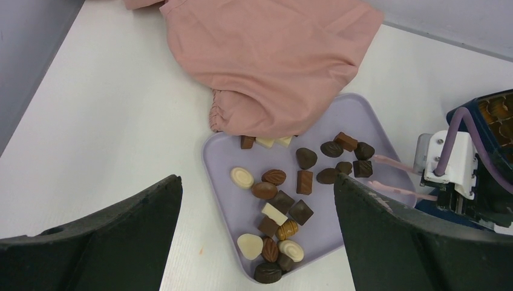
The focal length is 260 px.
Q: If this photo were placed immediately to the right of another photo, would the lilac tray near [348, 117] be closer to the join than to this photo's outer edge?
A: no
Q: Would the lilac tray near [348, 117] sit on the left once the photo is rotated through 180 degrees?
A: yes
